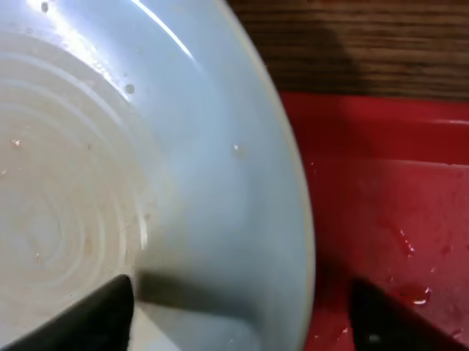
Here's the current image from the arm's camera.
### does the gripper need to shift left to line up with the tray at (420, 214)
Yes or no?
no

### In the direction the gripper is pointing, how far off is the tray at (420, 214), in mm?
about 8 mm

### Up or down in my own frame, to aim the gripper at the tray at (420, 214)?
up

